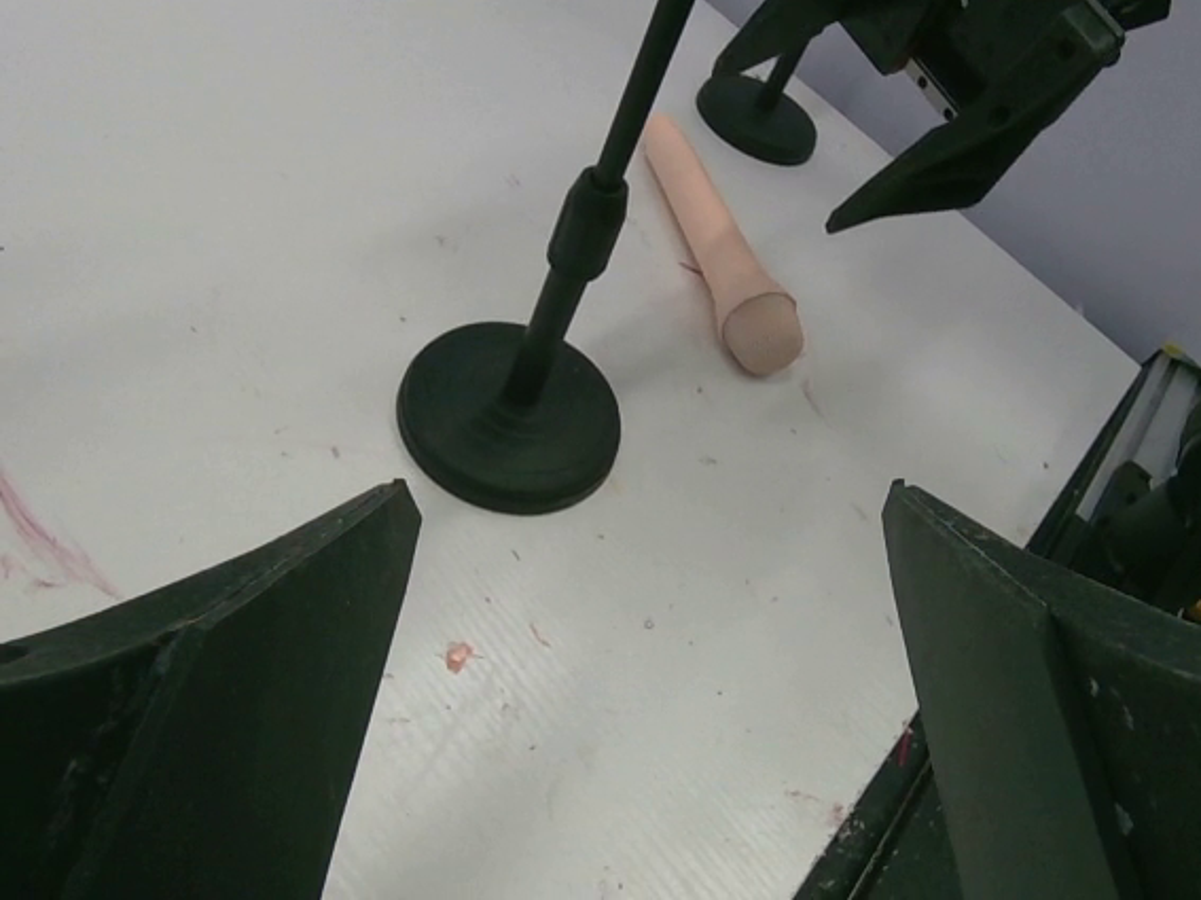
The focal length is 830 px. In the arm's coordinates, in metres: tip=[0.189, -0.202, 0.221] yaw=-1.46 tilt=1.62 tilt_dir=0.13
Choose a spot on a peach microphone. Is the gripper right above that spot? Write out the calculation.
Peach microphone: at (755, 312)
Spot straight below the gripper: (442, 829)
Error right in the picture ≈ 0.118 m
Error up in the picture ≈ 0.280 m
Picture right, in the arm's axes = (cos(yaw), sin(yaw)) = (cos(-1.46), sin(-1.46)) = (0.111, -0.994)
Picture up, in the arm's axes = (-sin(yaw), cos(yaw)) = (0.994, 0.111)
Move = error right * picture right + error up * picture up = 0.118 * (0.111, -0.994) + 0.280 * (0.994, 0.111) = (0.291, -0.086) m
Target = tip + move = (0.189, -0.202) + (0.291, -0.086) = (0.480, -0.288) m
Distance to move = sqrt(0.291^2 + (-0.086)^2) = 0.303 m
Lined up (within 0.02 m)? 0.303 >= 0.02, so no
